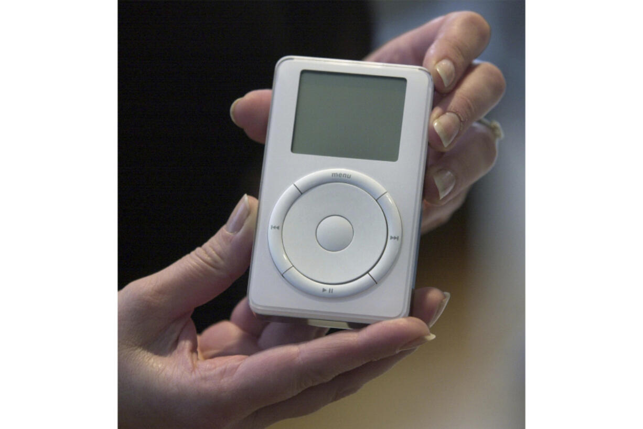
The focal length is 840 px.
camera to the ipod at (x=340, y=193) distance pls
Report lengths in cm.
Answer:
About 32.0cm from the camera.
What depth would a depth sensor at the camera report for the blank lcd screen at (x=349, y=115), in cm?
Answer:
About 33.0cm from the camera.
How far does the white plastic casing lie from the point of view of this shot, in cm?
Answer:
The depth is 32.0cm.
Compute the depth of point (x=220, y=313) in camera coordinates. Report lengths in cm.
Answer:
About 37.3cm.
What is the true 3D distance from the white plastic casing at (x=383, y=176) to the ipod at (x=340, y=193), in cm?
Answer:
~1.8cm
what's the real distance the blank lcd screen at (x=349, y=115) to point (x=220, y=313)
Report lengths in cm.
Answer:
Roughly 10.9cm.
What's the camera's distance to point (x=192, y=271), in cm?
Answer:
I'd say 33.0cm.
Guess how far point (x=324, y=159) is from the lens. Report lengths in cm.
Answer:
Roughly 32.4cm from the viewpoint.
